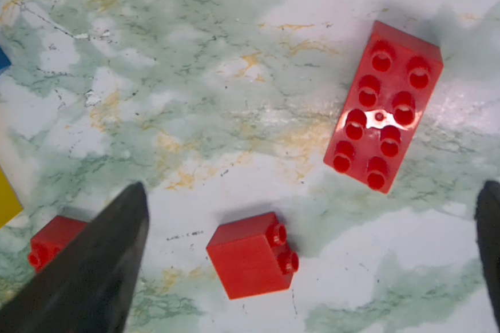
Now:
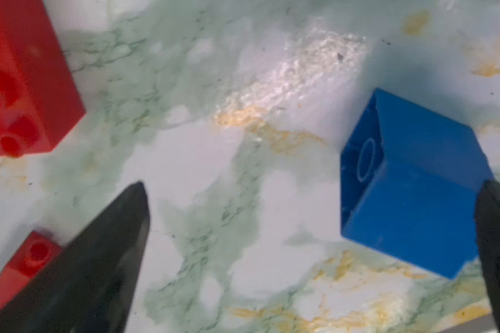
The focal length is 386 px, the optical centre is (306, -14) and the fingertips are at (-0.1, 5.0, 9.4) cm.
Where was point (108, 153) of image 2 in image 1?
[380, 200]
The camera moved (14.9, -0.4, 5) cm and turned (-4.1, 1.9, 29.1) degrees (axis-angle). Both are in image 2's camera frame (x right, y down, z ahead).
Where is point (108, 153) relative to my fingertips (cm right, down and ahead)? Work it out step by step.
Match in image 1: (380, 200)
Lens distortion: small
With the camera's turn undone = (380, 200) rotated by (4.1, -1.9, -29.1) degrees = (449, 108)
Parallax in x = 449 − 108 = 341 px
Pixels from centre = 449 − 306 = 143 px
Depth = (focal length × move right − pixels from centre × move ahead) ÷ parallax = (386 × 14.9 − 143 × 5) ÷ 341 = (5751.4 − 715) ÷ 341 = 5036.4 ÷ 341 = 14.8 cm
Right of the camera ≈ -7.7 cm
Down from the camera ≈ 6.1 cm
Offset = (right, down, depth) − fingertips = (-7.7, 6.1, 14.8) − (-0.1, 5.0, 9.4) = (-7.6, 1.1, 5.4) cm
Between the fingers? no
